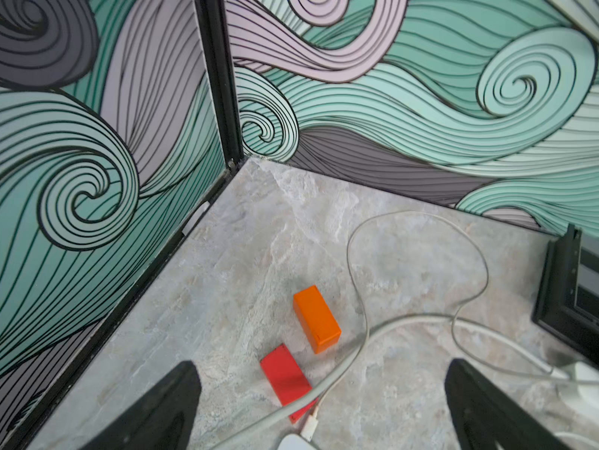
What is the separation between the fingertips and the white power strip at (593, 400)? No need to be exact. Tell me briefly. Measured from the fingertips, the white power strip at (593, 400) is 36 centimeters away.
